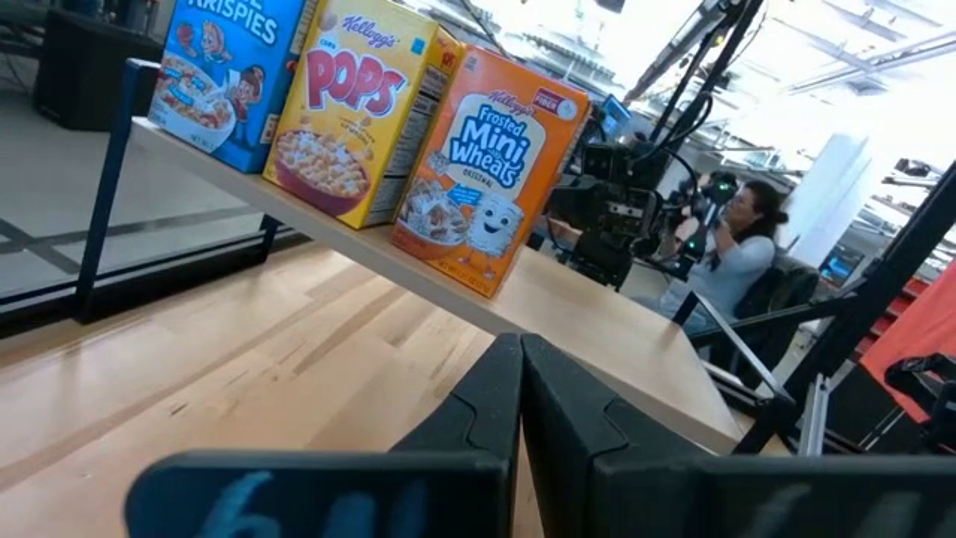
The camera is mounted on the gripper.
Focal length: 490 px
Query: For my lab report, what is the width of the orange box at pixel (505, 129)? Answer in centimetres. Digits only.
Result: 7.4
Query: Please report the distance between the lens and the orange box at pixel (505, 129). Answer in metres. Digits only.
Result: 0.257
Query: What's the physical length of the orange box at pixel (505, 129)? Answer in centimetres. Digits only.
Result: 11.8
